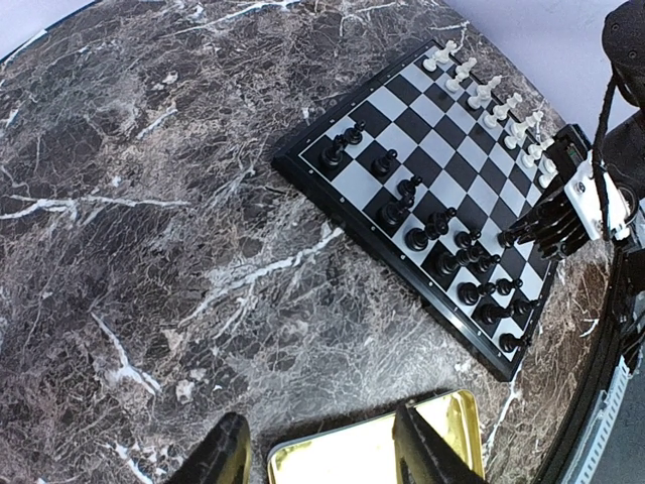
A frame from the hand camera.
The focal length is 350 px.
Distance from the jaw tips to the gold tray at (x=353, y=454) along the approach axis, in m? About 0.08 m along the axis.
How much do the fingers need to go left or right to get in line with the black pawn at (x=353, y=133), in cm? I'd say 3 cm to the right.
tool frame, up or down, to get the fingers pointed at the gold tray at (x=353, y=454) For pointing at the gold tray at (x=353, y=454), the required vertical shift in the tool frame is down.
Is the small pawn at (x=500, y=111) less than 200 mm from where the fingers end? no
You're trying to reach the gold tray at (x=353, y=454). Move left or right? I'd say right.
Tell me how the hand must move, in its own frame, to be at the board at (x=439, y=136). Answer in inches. Using the gripper's own axes, the move from the fingertips to the board at (x=439, y=136) is 5 in to the right, 2 in up and 10 in forward.
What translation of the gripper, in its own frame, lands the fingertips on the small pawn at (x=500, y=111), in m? The gripper should go 0.21 m to the right, 0.09 m up and 0.31 m forward.
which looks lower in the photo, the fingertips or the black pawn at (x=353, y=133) The fingertips are lower in the photo.
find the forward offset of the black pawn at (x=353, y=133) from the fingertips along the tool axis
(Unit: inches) That'd be 9 in.
